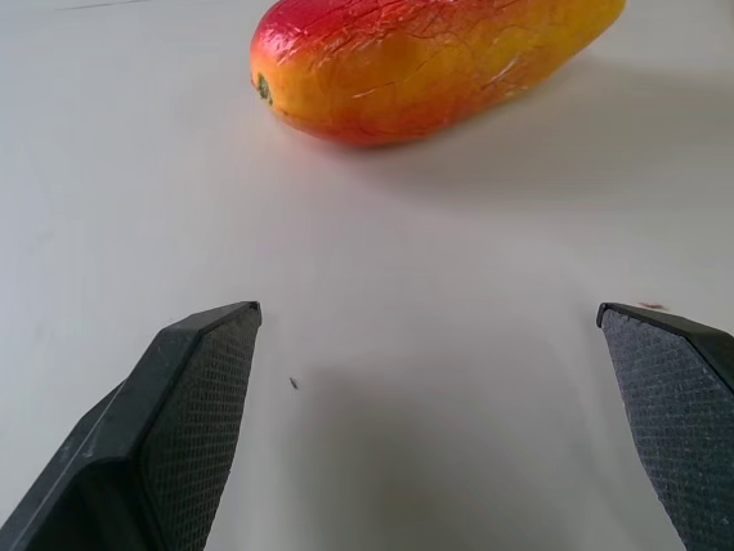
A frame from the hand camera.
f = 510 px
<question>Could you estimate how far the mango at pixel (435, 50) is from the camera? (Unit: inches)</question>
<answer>Roughly 5.5 inches</answer>
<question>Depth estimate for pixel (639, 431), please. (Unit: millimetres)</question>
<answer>Roughly 85 millimetres</answer>
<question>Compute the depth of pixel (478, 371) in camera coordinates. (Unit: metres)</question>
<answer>Roughly 0.110 metres</answer>
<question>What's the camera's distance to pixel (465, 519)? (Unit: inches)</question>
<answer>Roughly 3.7 inches</answer>
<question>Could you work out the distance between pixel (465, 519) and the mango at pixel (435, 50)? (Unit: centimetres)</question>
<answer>Roughly 11.7 centimetres</answer>
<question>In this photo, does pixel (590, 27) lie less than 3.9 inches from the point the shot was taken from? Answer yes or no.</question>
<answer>No</answer>
